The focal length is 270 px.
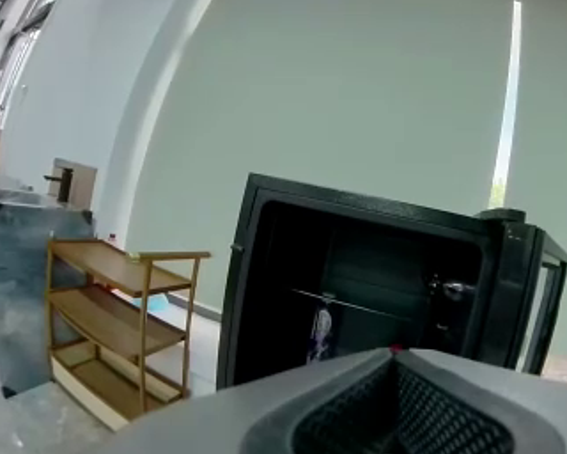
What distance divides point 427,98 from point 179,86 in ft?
4.390

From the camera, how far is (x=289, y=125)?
3.968 feet

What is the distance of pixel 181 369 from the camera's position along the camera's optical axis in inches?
47.37

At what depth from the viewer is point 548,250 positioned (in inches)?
9.45

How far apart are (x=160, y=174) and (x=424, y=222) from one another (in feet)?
4.875

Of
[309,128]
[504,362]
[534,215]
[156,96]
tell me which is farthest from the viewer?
[156,96]

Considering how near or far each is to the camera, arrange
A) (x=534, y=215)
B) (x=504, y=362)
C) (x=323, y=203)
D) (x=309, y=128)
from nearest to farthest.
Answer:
(x=504, y=362)
(x=323, y=203)
(x=534, y=215)
(x=309, y=128)

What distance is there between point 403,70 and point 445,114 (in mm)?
291

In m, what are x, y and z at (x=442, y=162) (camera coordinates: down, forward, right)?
(-0.273, 0.933, 0.624)

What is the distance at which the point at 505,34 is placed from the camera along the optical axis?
2.648 ft

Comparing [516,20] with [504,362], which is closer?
[504,362]

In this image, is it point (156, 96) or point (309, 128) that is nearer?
point (309, 128)

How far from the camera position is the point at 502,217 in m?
0.227

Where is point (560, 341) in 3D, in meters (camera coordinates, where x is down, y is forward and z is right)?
(0.532, 0.676, 1.126)

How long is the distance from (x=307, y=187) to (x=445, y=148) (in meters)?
0.868

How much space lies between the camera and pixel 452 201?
35.89 inches

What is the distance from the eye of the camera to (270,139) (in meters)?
1.244

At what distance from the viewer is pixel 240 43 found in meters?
1.367

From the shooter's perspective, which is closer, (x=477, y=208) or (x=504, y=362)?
(x=504, y=362)

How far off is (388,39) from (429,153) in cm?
61.1

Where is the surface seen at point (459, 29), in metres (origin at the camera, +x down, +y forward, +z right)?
(-0.978, 0.905, 0.747)

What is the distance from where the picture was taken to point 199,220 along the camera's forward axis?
137.6 cm

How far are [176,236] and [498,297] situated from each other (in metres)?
1.435
